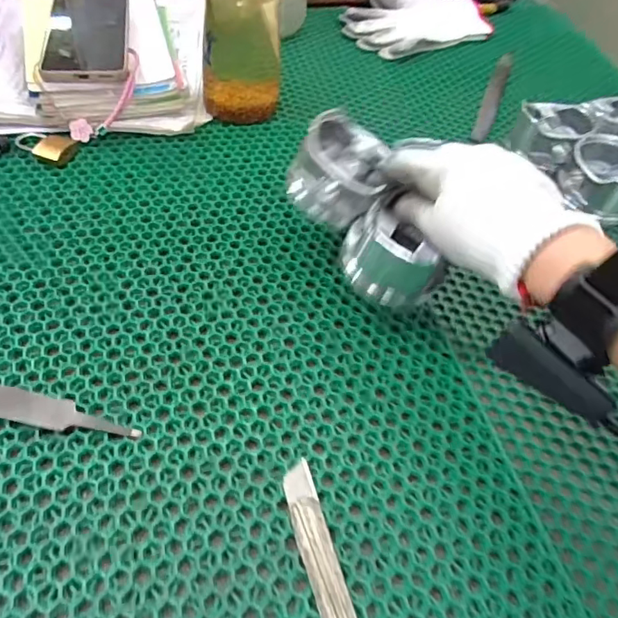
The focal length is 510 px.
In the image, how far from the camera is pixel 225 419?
327 millimetres

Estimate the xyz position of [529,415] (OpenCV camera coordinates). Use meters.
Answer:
(0.152, 0.074, 0.361)

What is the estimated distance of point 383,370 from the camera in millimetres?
366

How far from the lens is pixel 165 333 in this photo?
0.36 m

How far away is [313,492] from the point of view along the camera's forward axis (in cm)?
30.1

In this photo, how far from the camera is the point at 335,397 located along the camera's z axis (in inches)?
13.66

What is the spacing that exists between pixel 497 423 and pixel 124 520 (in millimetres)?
245

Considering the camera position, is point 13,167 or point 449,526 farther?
point 13,167

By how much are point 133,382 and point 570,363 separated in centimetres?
26.6

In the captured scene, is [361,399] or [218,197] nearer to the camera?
[361,399]

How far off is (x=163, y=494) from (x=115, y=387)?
81 millimetres

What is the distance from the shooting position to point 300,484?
30.3 centimetres

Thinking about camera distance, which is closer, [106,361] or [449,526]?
[449,526]

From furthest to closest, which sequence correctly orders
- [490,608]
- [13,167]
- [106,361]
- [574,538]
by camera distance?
[13,167]
[106,361]
[574,538]
[490,608]

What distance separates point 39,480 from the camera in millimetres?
289

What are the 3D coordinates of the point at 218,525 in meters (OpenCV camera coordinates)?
(-0.051, 0.123, 0.285)

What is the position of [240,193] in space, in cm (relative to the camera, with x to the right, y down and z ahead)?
(-6.4, -10.5, 46.8)

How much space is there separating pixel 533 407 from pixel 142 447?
26.5 cm

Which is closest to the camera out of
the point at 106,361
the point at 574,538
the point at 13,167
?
the point at 574,538

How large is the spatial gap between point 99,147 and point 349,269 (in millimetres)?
287

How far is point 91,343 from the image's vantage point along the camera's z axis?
1.150 feet

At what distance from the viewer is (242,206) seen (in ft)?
1.50

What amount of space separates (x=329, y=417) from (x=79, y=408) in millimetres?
160
